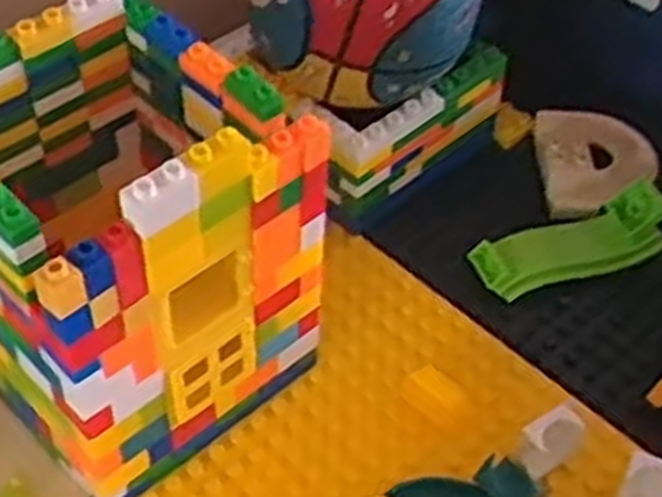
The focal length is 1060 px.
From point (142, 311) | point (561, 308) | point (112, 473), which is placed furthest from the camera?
point (561, 308)

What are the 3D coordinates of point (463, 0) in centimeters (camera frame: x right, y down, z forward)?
(8.5, -15.9, 68.9)

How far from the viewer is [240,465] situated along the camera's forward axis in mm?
608

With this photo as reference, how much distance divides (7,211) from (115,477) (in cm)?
17.2

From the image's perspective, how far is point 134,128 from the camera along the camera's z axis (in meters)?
0.637

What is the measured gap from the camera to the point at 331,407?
0.630 meters

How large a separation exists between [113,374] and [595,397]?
0.987 feet

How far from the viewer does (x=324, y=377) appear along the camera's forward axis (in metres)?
0.647

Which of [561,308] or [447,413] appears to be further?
[561,308]

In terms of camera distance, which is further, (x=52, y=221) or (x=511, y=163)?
(x=511, y=163)

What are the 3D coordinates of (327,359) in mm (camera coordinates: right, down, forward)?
(-2, 69, 657)

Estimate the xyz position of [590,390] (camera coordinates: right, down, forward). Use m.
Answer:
(0.161, 0.088, 0.662)

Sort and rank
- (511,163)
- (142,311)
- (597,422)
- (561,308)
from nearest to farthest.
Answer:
(142,311), (597,422), (561,308), (511,163)

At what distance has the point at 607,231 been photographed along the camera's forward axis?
0.716 metres

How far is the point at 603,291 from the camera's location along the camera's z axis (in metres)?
0.704

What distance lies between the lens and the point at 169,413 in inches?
22.26

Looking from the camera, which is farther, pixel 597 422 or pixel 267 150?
pixel 597 422

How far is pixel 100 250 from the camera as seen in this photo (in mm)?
458

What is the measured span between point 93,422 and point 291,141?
170mm

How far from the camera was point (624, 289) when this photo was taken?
2.297 ft

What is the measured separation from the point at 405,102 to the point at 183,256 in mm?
245

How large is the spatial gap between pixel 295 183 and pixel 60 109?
16.3 cm

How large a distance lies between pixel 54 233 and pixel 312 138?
0.213 meters
